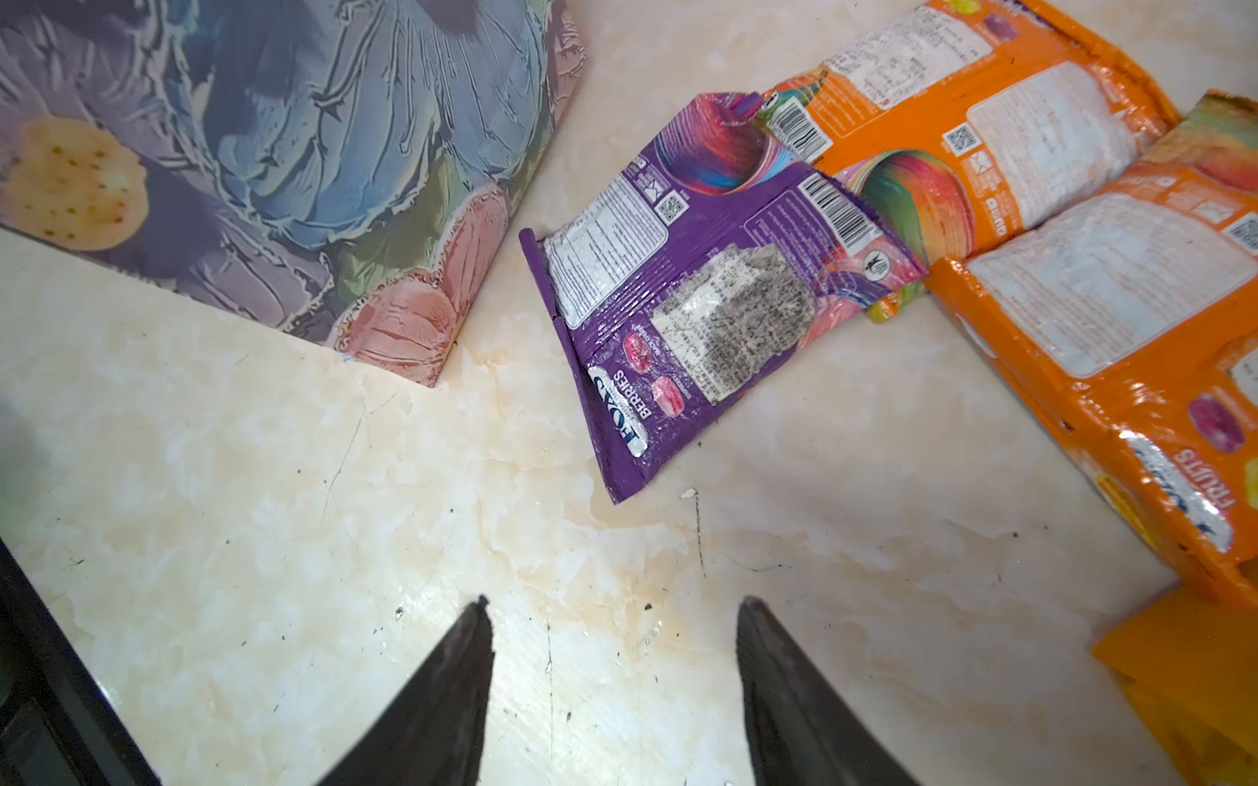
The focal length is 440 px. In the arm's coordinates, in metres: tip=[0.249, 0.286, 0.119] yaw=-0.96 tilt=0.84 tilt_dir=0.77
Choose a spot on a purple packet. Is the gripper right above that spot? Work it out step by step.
Purple packet: pixel (723, 255)
Where the gripper would land: (648, 586)
Offset right in the picture ~ 0.040 m
Offset up in the picture ~ 0.122 m
Picture right, in the arm's axes = (cos(yaw), sin(yaw)) = (cos(-0.96), sin(-0.96)) = (0.574, -0.819)
Picture up, in the arm's axes = (-sin(yaw), cos(yaw)) = (0.819, 0.574)
Move = offset right * picture right + offset up * picture up = 0.040 * (0.574, -0.819) + 0.122 * (0.819, 0.574) = (0.123, 0.037) m
Goal = tip + move = (0.249, 0.286) + (0.123, 0.037) = (0.372, 0.323) m
Distance to move = sqrt(0.123**2 + 0.037**2) = 0.128 m
Lined up (within 0.02 m)? 0.128 >= 0.02, so no
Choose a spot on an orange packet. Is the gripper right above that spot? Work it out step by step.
Orange packet: pixel (980, 112)
Where the gripper would land: (648, 586)
Offset right in the picture ~ 0.159 m
Offset up in the picture ~ 0.184 m
Picture right, in the arm's axes = (cos(yaw), sin(yaw)) = (cos(-0.96), sin(-0.96)) = (0.574, -0.819)
Picture up, in the arm's axes = (-sin(yaw), cos(yaw)) = (0.819, 0.574)
Move = offset right * picture right + offset up * picture up = 0.159 * (0.574, -0.819) + 0.184 * (0.819, 0.574) = (0.242, -0.025) m
Goal = tip + move = (0.249, 0.286) + (0.242, -0.025) = (0.491, 0.261) m
Distance to move = sqrt(0.242**2 + (-0.025)**2) = 0.243 m
Lined up (within 0.02 m)? 0.243 >= 0.02, so no
